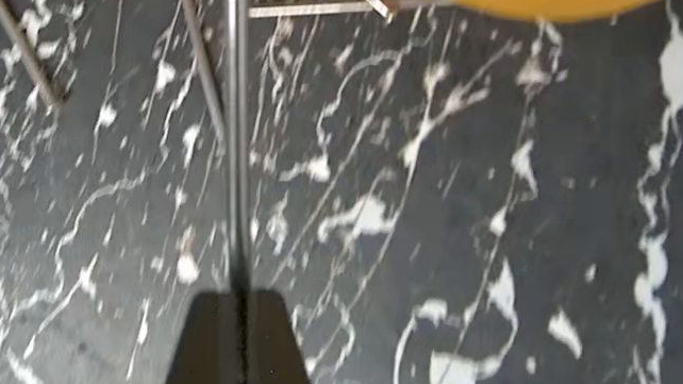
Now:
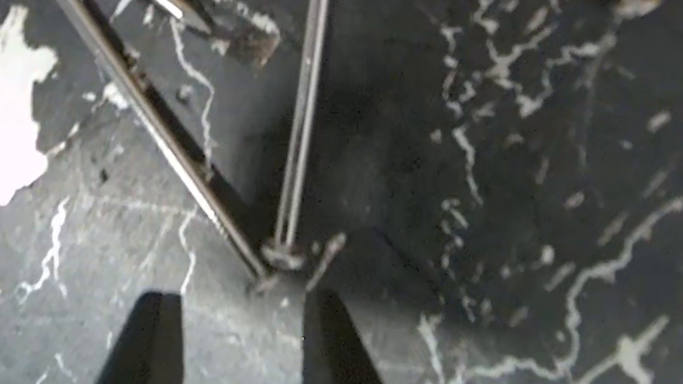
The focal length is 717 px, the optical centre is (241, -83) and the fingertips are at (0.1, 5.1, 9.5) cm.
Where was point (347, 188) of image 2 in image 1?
out of view
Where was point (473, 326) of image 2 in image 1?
[18, 280]
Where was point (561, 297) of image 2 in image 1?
[52, 255]
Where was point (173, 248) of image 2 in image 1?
out of view
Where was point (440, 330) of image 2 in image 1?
[4, 286]
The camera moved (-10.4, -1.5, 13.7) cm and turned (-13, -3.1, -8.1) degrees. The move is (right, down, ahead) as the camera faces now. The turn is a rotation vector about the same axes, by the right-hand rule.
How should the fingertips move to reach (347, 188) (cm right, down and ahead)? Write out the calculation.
Match in image 1: out of view, so can't triangulate
Estimated depth ≈ 11.1 cm
Right of the camera ≈ 1.6 cm
Down from the camera ≈ 3.9 cm
Offset = (right, down, depth) − fingertips = (1.6, 3.9, 11.1) − (0.1, 5.1, 9.5) = (1.5, -1.2, 1.6) cm
Between the fingers? no
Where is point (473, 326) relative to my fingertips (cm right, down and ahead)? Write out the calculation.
Match in image 1: (18, 280)
Lens distortion: small
Corrected for the turn = (18, 280) rotated by (13, 3.1, 8.1) degrees = (42, 62)
Disparity in x = 42 − 473 = -431 px
Pixels from centre = 42 − 241 = -199 px
Depth = (focal length × move right − pixels from centre × move ahead) / disparity = (717 × (-10.4) − (-199) × 13.7) / (-431) = (-7456.8 − (-2726.3)) / (-431) = -4730.5 / (-431) = 11.0 cm
Right of the camera ≈ 3.6 cm
Down from the camera ≈ 5.9 cm
Offset = (right, down, depth) − fingertips = (3.6, 5.9, 11.0) − (0.1, 5.1, 9.5) = (3.5, 0.8, 1.5) cm
Between the fingers? maybe
